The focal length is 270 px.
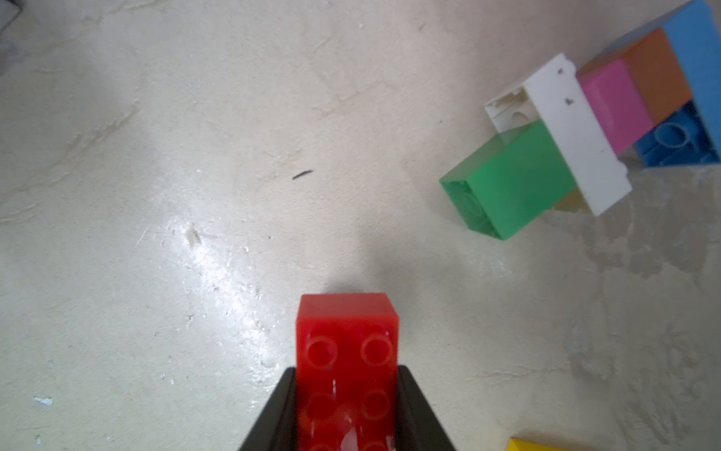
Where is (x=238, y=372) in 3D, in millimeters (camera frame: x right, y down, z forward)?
(-70, 78, 152)

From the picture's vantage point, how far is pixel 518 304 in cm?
16.3

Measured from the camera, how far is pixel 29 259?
0.439 ft

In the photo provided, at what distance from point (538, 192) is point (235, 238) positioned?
0.478 ft

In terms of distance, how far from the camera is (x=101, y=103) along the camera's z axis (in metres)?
0.129

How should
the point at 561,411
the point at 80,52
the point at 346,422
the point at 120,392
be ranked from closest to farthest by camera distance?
the point at 346,422, the point at 80,52, the point at 120,392, the point at 561,411

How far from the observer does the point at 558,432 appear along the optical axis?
6.92 inches

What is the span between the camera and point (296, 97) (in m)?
0.138

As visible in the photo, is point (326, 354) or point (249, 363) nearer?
point (326, 354)

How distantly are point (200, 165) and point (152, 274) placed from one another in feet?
0.199

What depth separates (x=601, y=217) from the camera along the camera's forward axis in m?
0.161

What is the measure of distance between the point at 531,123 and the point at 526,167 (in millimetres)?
19

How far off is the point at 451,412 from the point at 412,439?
121 mm

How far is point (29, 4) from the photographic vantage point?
0.121 metres

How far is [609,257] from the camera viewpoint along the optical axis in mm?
164

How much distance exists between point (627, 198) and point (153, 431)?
296mm

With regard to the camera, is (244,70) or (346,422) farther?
(244,70)

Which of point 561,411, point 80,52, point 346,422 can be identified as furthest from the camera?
point 561,411

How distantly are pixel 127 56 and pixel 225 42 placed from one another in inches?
1.84

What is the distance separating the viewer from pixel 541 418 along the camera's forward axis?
0.173 metres

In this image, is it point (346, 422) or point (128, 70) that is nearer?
point (346, 422)

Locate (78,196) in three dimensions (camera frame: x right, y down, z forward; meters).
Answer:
(-0.143, -0.014, 0.133)

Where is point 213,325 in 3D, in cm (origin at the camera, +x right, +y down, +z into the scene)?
(-8.2, 5.1, 14.7)
